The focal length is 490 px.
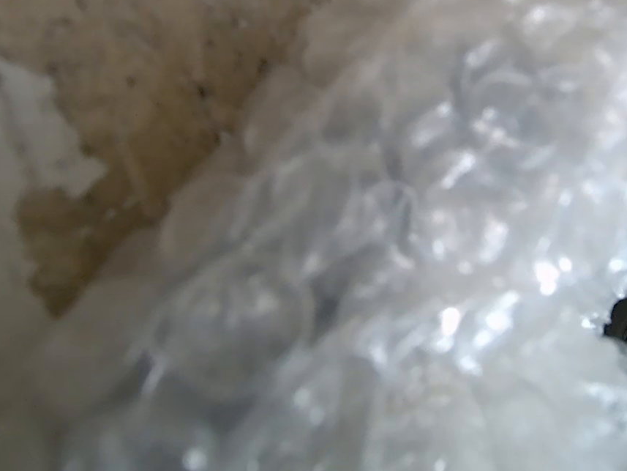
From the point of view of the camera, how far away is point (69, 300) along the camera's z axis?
7.0 centimetres

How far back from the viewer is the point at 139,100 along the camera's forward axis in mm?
65

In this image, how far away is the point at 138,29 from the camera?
0.200 ft

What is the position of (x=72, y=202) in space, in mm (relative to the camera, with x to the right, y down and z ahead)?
(-29, -4, 65)

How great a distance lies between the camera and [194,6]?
64 mm

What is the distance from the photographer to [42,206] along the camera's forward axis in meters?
0.063

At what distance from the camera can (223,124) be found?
75 millimetres

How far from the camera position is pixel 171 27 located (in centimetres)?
6.4

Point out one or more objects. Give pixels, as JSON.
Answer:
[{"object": "bubble wrap", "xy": [430, 232]}]

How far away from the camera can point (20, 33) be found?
5.3cm

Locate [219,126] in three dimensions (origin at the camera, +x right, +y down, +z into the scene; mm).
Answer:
(-14, -16, 75)

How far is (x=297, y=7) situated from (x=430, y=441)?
0.199ft
